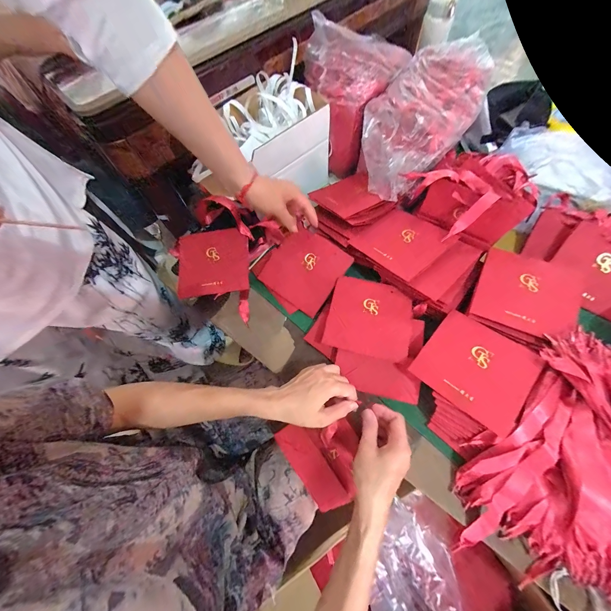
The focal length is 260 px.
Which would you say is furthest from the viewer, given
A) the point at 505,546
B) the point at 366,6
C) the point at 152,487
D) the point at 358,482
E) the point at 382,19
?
the point at 382,19

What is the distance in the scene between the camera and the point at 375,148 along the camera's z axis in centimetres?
48.5

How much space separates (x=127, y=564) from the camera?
0.708 feet

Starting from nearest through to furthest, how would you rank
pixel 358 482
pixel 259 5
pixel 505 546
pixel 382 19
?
pixel 358 482, pixel 505 546, pixel 259 5, pixel 382 19

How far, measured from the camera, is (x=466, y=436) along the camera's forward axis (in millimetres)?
368

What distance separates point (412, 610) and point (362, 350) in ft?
2.056

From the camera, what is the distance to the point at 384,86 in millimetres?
501

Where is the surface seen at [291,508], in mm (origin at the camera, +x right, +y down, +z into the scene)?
(-23, 337, 427)

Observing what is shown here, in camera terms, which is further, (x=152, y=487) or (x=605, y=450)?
(x=605, y=450)

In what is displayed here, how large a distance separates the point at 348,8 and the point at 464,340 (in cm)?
68.1

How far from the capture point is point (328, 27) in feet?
1.415

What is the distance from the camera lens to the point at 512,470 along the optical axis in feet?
1.096

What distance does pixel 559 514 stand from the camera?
1.028ft

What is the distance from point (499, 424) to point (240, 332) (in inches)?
17.15

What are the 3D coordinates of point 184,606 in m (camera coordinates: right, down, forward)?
(-0.106, 0.263, 0.224)

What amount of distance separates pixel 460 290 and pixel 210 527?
19.94 inches

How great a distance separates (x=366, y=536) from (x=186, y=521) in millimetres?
198

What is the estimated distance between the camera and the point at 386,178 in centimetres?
46.3

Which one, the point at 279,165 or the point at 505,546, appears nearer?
the point at 505,546

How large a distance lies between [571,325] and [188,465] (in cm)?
56.9

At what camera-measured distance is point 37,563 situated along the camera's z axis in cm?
16.3

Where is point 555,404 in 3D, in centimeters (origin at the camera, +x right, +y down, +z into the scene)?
(33.7, 13.3, 34.6)

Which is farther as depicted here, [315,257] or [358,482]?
[315,257]
